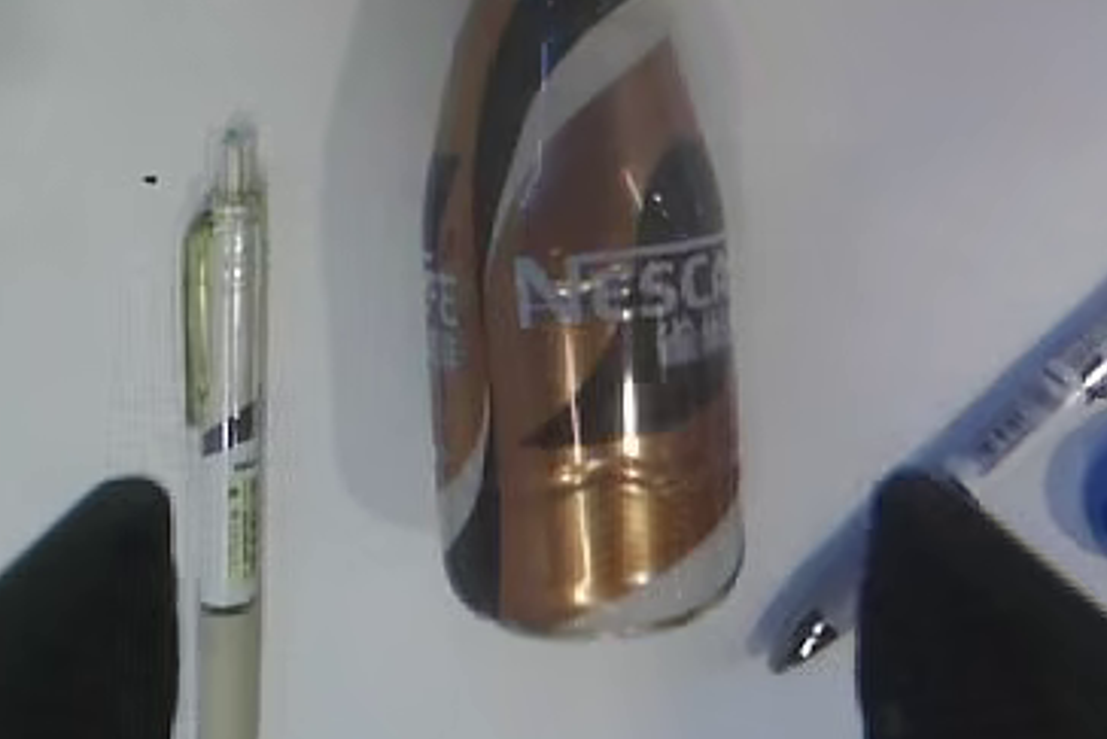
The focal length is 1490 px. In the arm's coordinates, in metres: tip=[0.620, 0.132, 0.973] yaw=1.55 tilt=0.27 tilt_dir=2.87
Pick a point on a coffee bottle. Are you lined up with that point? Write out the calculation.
Coffee bottle: at (579, 329)
Going straight down, the gripper lands at: (454, 283)
Gap right in the image ≈ 0.021 m
Gap up in the image ≈ -0.007 m
Image right, in the arm's axes = (cos(yaw), sin(yaw)) = (cos(1.55), sin(1.55)) = (0.021, 1.000)
Image up, in the arm's axes = (-sin(yaw), cos(yaw)) = (-1.000, 0.021)
Move = gap right × image right + gap up × image up = 0.021 × (0.021, 1.000) + (-0.007) × (-1.000, 0.021) = (0.007, 0.021) m
Goal = tip + move = (0.620, 0.132) + (0.007, 0.021) = (0.627, 0.153) m
Length of the move = √(0.007² + 0.021²) = 0.022 m
Lined up (within 0.02 m)? 0.022 ≥ 0.02, so no
